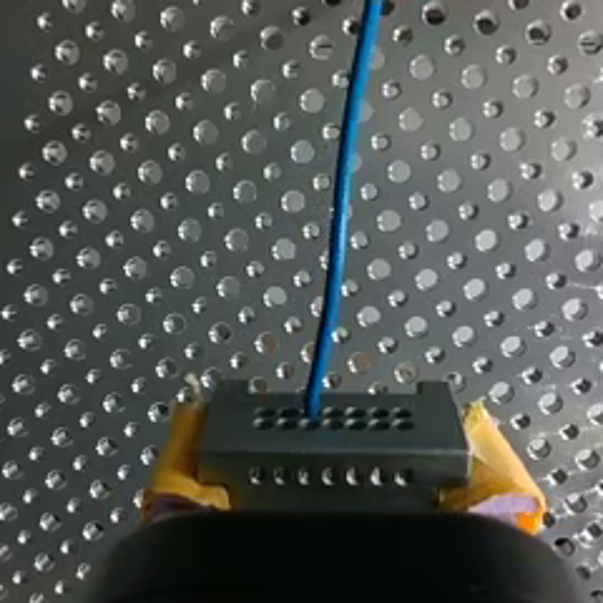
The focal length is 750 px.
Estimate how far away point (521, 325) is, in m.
0.308
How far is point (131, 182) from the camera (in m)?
0.311
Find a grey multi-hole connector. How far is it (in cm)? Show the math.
Location: (368, 458)
Endpoints: (199, 447), (466, 447)
Apparent size = 466 - 199 = 267 px
Physical size ~ 4.1 cm
Depth = focal length * physical size / apparent size = 750 * 4.1 / 267 = 11.5 cm
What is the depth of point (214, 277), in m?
0.315
